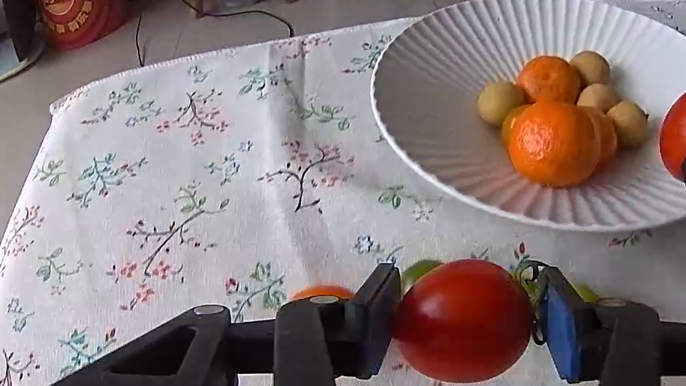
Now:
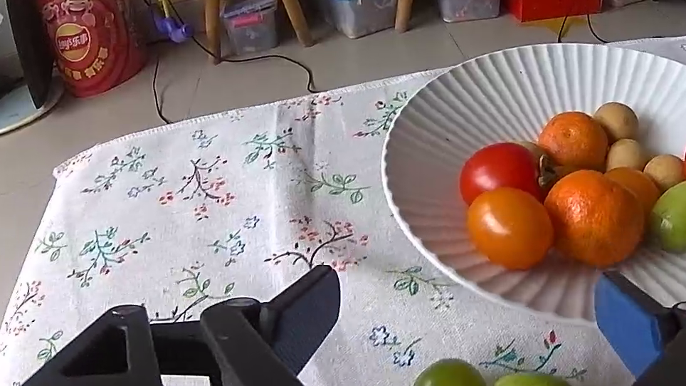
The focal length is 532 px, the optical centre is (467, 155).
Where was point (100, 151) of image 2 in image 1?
[97, 86]
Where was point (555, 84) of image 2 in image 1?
[532, 32]
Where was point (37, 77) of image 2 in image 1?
[20, 31]
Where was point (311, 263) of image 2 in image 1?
[302, 181]
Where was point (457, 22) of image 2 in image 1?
out of view
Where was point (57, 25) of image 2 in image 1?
out of view
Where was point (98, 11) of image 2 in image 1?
out of view
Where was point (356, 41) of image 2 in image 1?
out of view
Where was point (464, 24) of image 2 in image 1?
out of view
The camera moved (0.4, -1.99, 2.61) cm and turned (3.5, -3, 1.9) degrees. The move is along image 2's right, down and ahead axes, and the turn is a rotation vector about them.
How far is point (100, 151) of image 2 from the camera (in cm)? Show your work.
Same point in image 1: (97, 86)
Lens distortion: too large to triangulate
Depth by eye ≈ 32.7 cm
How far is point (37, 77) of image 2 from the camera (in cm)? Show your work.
Same point in image 1: (20, 31)
Lens distortion: too large to triangulate
Depth by eye ≈ 92.9 cm
